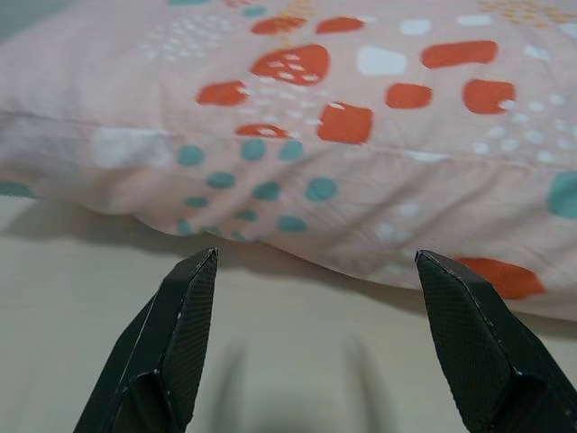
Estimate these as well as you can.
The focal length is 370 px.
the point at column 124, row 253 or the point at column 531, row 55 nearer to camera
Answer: The point at column 531, row 55
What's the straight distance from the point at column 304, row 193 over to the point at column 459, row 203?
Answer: 75 mm
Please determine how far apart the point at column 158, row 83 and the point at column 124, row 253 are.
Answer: 146 mm
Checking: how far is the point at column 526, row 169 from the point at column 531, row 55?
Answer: 69 mm
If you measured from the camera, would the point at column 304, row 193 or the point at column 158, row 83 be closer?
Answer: The point at column 304, row 193
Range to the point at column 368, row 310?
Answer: 237 mm
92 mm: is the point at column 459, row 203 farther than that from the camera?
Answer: Yes
